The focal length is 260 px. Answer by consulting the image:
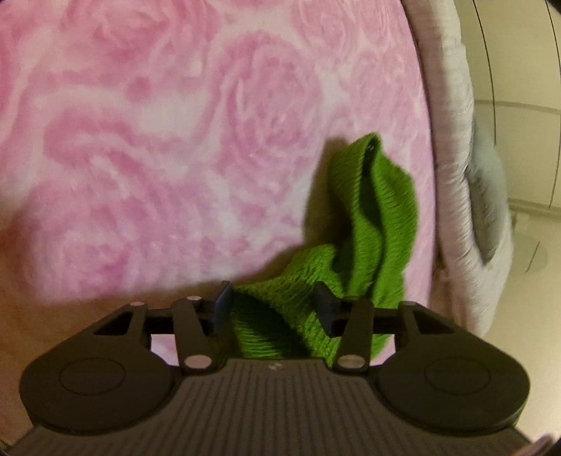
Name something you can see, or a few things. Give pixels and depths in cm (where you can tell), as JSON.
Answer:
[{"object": "blanket", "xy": [158, 140], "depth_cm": 12.0}, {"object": "green knit", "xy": [365, 225], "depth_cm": 20.8}, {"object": "light floor", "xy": [526, 70]}]

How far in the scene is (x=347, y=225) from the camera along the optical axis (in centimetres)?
25.7

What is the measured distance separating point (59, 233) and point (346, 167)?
0.657ft

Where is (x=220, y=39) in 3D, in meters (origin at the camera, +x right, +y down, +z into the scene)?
(-0.035, -0.113, 0.131)

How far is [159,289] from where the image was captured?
0.133 meters

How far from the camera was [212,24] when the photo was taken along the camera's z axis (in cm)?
12.4

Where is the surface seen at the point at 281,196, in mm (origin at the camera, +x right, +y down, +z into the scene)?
(2, -20, 193)

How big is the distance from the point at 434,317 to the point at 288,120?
0.163 meters

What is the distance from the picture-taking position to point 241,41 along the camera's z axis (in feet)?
0.470

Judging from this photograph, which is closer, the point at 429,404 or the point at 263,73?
the point at 429,404

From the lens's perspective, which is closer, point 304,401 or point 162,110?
point 304,401

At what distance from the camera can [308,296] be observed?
0.509 feet

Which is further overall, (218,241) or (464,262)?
(464,262)

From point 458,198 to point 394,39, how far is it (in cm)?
41.5

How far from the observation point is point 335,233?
249 mm

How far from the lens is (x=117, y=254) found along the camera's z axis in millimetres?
114

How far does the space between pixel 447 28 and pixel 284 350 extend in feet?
1.970

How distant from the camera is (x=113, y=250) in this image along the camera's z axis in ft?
0.366
